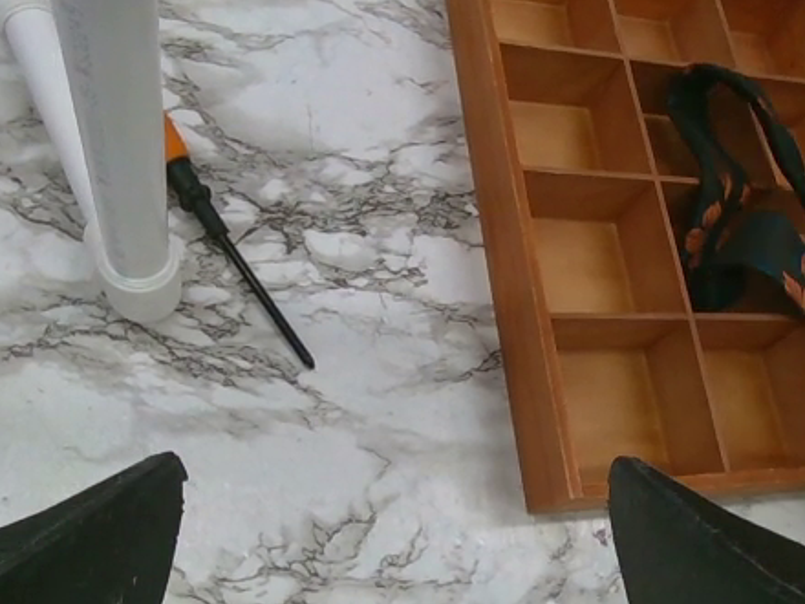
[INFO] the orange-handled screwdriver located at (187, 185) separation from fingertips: 26 cm
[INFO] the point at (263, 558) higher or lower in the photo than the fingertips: lower
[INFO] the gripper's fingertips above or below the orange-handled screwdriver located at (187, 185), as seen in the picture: below
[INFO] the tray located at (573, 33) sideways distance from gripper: 10 cm right
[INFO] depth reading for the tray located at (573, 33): 47 cm
